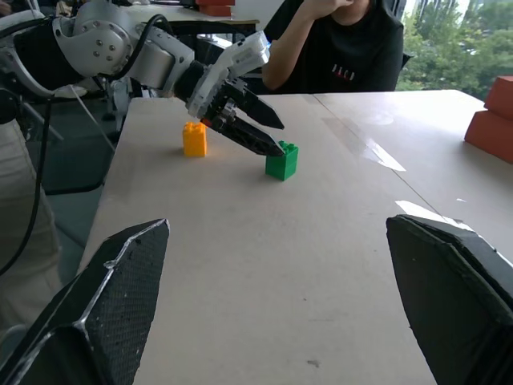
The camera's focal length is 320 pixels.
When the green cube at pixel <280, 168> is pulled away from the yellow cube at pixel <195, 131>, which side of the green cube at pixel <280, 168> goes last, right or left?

Left

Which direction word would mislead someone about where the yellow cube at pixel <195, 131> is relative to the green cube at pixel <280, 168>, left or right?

Right

